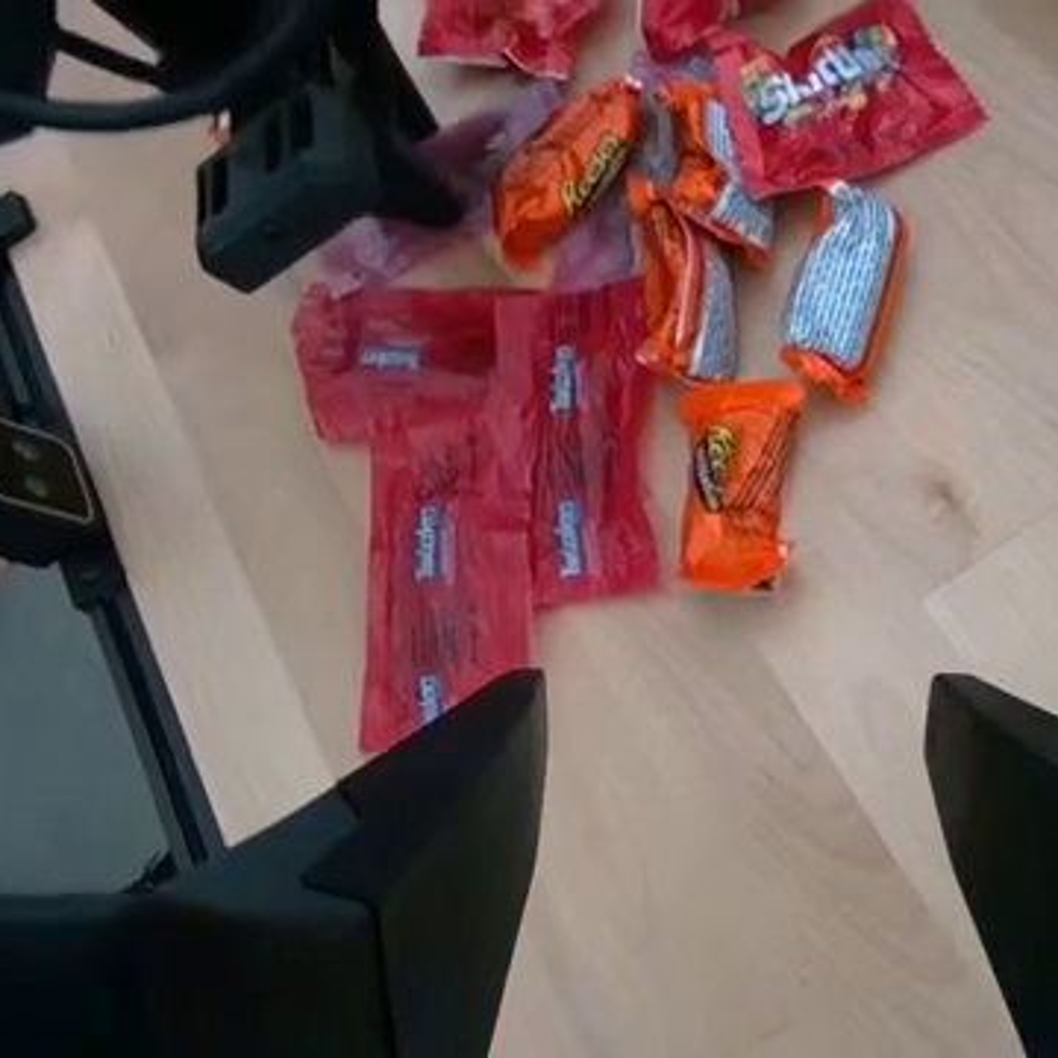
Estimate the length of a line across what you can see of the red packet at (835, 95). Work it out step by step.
Real span ≈ 7.9 cm
Edge pixels: (729, 119), (953, 70)
Apparent span = sqrt((953 - 729)^2 + (119 - 70)^2) = 229 px
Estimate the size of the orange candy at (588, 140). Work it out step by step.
Real span ≈ 7.2 cm
Edge pixels: (500, 238), (636, 88)
Apparent span = sqrt((636 - 500)^2 + (238 - 88)^2) = 202 px
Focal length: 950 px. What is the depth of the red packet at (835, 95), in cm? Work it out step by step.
Depth = focal length * real span / apparent span = 950 * 7.9 / 229 = 32.8 cm
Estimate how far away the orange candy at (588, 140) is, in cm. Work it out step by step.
Depth = focal length * real span / apparent span = 950 * 7.2 / 202 = 33.9 cm
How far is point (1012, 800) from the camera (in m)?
0.09
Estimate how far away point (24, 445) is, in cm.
35.0
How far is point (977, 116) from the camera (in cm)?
31.4
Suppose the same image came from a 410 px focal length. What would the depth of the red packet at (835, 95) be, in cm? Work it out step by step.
Depth = focal length * real span / apparent span = 410 * 7.9 / 229 = 14.1 cm
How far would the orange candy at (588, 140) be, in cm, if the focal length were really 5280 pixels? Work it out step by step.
Depth = focal length * real span / apparent span = 5280 * 7.2 / 202 = 188.2 cm
